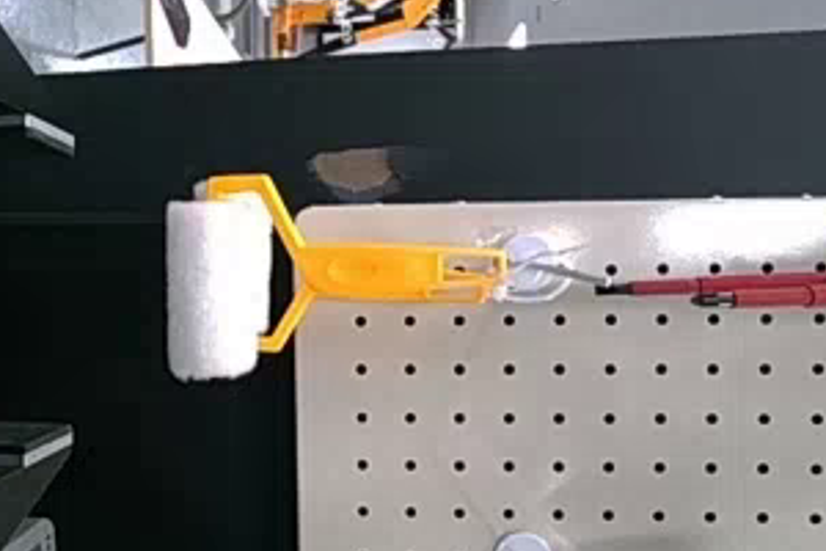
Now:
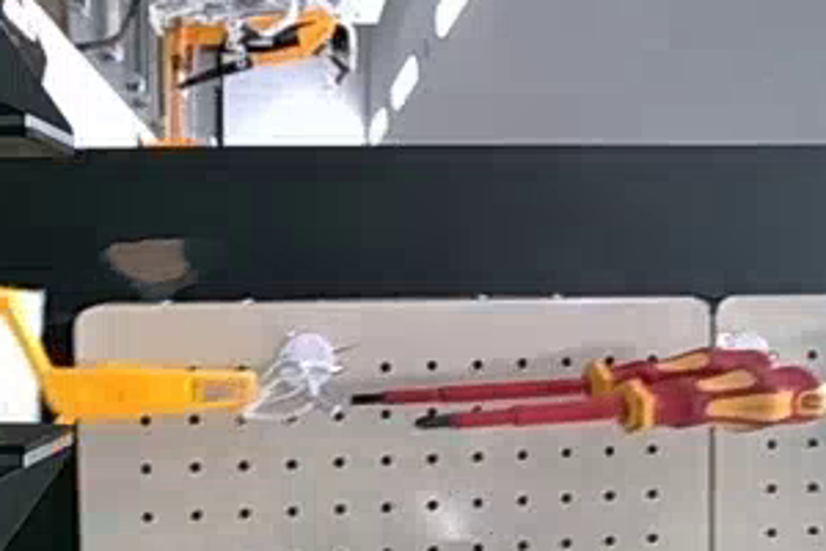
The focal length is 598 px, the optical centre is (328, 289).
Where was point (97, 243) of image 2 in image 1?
[303, 152]
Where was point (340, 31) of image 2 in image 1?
[446, 0]
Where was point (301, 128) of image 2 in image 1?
hidden
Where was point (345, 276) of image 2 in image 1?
[556, 182]
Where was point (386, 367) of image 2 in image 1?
[612, 270]
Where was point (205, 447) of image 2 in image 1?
[422, 348]
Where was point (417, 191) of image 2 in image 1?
[636, 89]
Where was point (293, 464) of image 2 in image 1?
[510, 369]
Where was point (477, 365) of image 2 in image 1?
[715, 268]
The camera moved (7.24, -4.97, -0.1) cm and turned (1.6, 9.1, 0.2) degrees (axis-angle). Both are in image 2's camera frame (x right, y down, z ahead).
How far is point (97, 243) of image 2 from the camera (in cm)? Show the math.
Same point in image 1: (303, 152)
Lens distortion: small
Without the rotation = (303, 152) rotated by (-1.6, -9.1, -0.2) degrees = (206, 167)
Parallax in x = 206 - 97 = 109 px
Pixels from centre = 206 - 328 = -122 px
Depth = (focal length * move right - pixels from centre * move ahead) / parallax = (598 * 7.24 - (-122) * (-0.1)) / 109 = (4329.52 - 12.2) / 109 = 4317.32 / 109 = 39.6 cm
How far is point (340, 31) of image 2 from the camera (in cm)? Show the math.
Same point in image 1: (446, 0)
Lens distortion: small
Without the rotation = (446, 0) rotated by (-1.6, -9.1, -0.2) degrees = (348, 25)
Parallax in x = 348 - 340 = 8 px, too small to triangulate
Estimated depth ~ 511.0 cm
